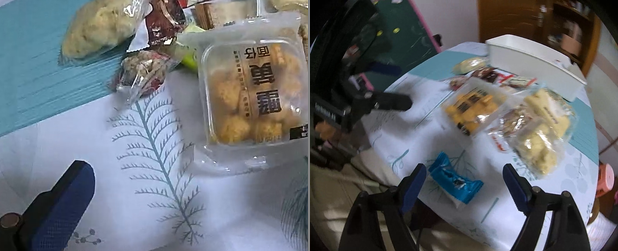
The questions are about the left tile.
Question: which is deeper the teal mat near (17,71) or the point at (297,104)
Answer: That would be the teal mat near (17,71).

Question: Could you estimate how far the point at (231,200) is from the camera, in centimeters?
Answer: 19.6 centimeters, roughly.

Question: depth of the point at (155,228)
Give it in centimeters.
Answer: It's 19.8 centimeters away.

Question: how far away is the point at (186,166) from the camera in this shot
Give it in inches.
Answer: About 8.4 inches from the camera.

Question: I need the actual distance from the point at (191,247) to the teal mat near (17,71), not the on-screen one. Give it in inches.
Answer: Just about 10.1 inches.

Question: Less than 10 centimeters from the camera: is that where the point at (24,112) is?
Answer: no

